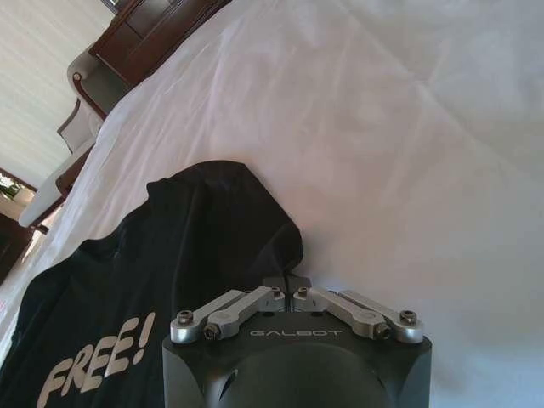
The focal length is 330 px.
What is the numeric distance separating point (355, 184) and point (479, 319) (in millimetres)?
133

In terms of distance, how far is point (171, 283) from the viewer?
33.8 cm

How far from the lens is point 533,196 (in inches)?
6.78

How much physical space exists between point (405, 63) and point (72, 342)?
1.568 feet

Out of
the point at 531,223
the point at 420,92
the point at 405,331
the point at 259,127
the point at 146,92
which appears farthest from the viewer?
the point at 146,92

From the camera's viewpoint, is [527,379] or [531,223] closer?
[527,379]

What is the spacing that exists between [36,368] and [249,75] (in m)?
0.489

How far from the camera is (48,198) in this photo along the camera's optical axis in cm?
327.4

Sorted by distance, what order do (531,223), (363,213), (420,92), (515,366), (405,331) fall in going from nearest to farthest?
(405,331) < (515,366) < (531,223) < (363,213) < (420,92)

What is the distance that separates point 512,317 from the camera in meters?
0.148

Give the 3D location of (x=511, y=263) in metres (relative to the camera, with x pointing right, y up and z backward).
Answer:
(0.119, -0.028, -0.161)

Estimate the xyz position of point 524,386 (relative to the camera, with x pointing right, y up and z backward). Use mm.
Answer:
(103, -72, -133)

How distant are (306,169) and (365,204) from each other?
0.084m

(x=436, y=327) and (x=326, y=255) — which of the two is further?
(x=326, y=255)

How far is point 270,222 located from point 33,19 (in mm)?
3654

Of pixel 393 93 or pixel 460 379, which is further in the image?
pixel 393 93

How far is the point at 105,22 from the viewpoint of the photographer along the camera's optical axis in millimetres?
2899

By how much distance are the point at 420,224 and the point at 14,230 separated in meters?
5.503

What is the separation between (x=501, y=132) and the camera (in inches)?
8.14

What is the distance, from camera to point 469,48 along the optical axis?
0.260m

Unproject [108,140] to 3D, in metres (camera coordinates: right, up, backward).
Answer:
(-0.487, 0.203, -1.009)

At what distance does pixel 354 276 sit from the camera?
0.214 meters

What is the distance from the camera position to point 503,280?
0.521 ft
